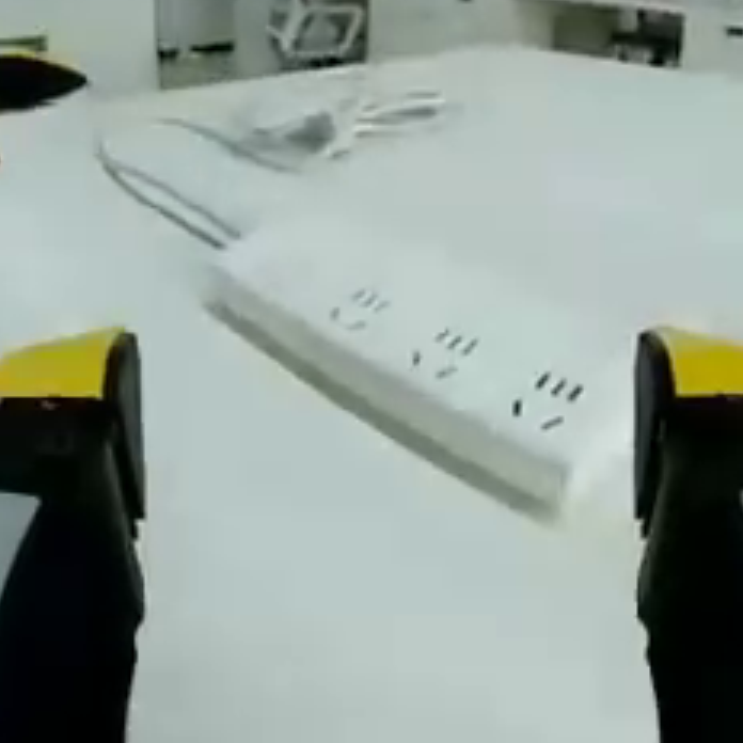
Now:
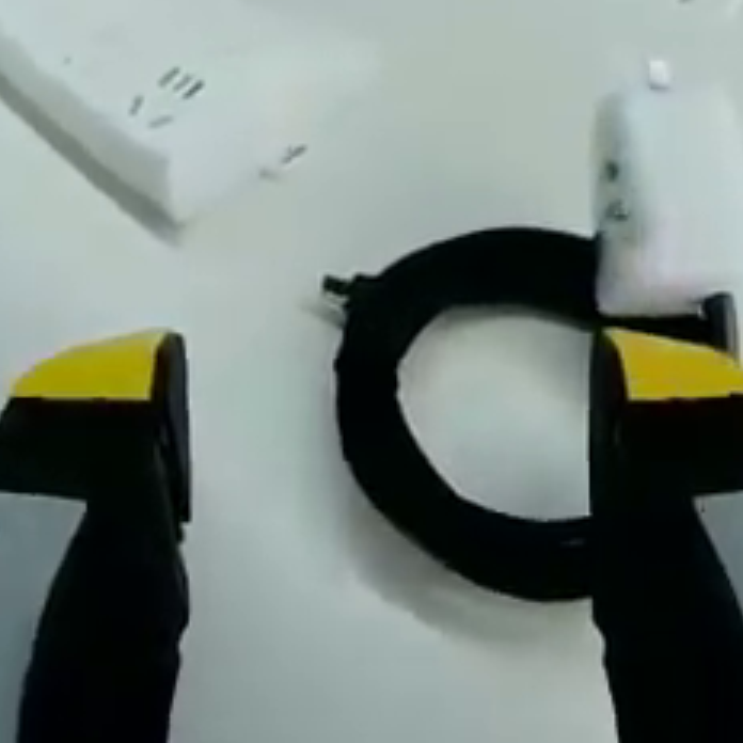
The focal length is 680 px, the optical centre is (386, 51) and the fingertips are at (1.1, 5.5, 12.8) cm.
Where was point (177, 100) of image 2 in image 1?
[561, 404]
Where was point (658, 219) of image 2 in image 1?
out of view
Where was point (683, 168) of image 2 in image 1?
out of view
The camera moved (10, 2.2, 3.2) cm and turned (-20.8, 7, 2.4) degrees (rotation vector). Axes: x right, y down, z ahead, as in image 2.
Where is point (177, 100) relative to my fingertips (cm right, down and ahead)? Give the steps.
In image 1: (561, 404)
Lens distortion: too large to triangulate
Depth: about 20.6 cm
Right of the camera: about -6.6 cm
Down from the camera: about 1.6 cm
From the fingertips = (right, down, depth) - fingertips = (-6.6, 1.6, 20.6) - (1.1, 5.5, 12.8) = (-7.7, -3.9, 7.8) cm
Between the fingers? no
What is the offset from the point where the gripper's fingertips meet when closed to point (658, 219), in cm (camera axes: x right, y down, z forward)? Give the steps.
In image 1: out of view, so can't triangulate
Depth: about 13.4 cm
Right of the camera: about 5.8 cm
Down from the camera: about 3.6 cm
From the fingertips = (right, down, depth) - fingertips = (5.8, 3.6, 13.4) - (1.1, 5.5, 12.8) = (4.7, -1.9, 0.6) cm
Between the fingers? no
